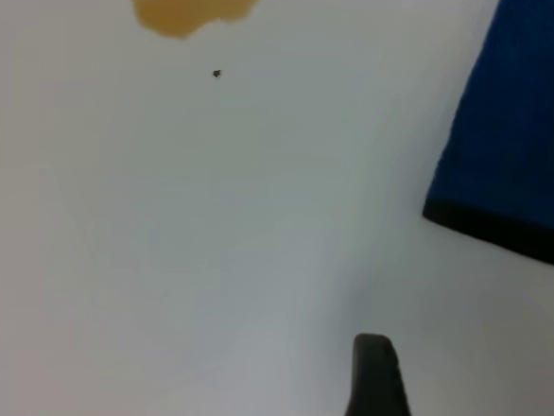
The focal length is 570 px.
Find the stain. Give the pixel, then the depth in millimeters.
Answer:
(196, 8), 313 millimeters

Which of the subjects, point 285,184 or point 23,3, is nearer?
point 285,184

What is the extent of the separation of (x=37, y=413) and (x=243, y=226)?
140 mm

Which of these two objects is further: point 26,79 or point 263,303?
point 26,79

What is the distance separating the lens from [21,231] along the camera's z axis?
30.5 cm

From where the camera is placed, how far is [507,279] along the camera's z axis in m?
0.277

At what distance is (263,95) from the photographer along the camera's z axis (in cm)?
30.3

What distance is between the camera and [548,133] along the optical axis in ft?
0.905

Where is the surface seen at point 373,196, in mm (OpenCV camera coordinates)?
(49, -6, 289)

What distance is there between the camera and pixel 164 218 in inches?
11.75

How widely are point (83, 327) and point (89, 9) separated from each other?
0.564ft

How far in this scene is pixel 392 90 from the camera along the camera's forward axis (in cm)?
29.6

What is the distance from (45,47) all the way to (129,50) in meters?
0.048

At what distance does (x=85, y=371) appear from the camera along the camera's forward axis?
292mm

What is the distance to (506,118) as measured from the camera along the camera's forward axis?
0.279m

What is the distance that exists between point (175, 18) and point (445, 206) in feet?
0.569

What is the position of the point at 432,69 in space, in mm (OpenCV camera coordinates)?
(79, -70, 296)
